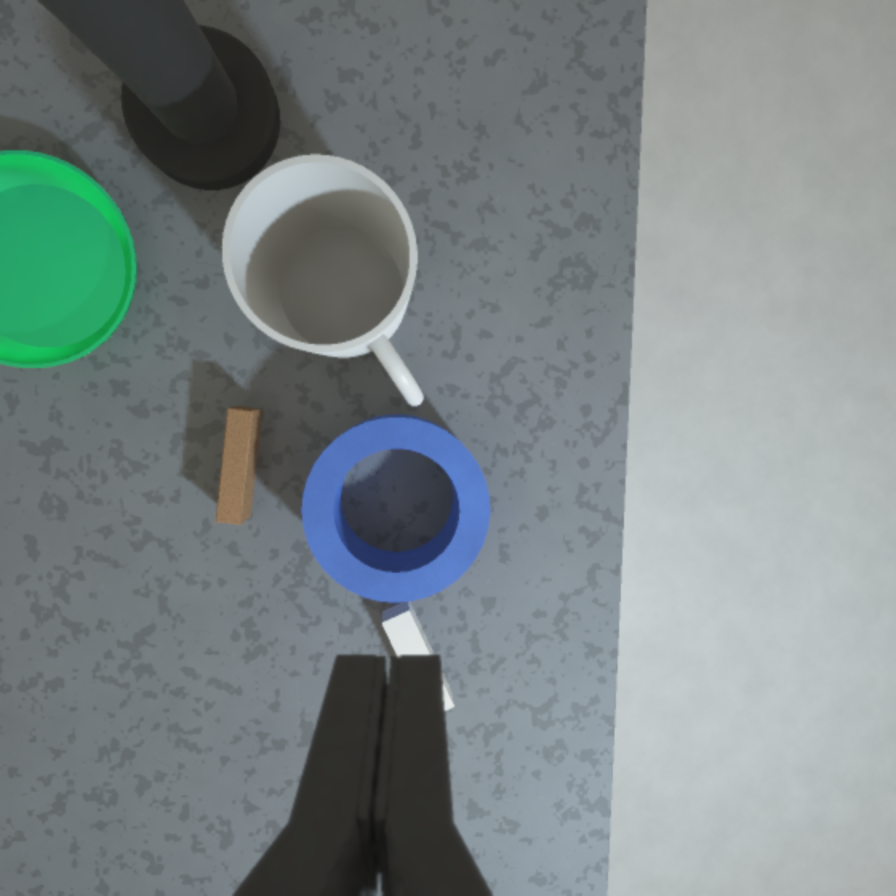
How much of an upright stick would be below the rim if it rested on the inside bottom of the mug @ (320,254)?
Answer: roughly 0.107 meters
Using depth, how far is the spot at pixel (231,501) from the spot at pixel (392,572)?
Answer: roughly 0.110 meters
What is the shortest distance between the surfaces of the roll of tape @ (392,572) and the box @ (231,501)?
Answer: roughly 0.039 meters
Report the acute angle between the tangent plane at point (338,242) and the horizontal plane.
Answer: roughly 0°
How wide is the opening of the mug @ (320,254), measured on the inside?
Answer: roughly 0.085 meters
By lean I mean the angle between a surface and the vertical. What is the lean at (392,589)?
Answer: roughly 90°
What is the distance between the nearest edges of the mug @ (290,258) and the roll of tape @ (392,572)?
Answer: roughly 0.009 meters
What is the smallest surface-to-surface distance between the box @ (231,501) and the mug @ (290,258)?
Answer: roughly 0.050 meters
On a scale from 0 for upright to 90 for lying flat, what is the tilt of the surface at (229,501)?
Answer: roughly 90°
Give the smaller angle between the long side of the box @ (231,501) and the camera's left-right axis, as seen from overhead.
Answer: roughly 82°
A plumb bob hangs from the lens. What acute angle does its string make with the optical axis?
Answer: roughly 7°
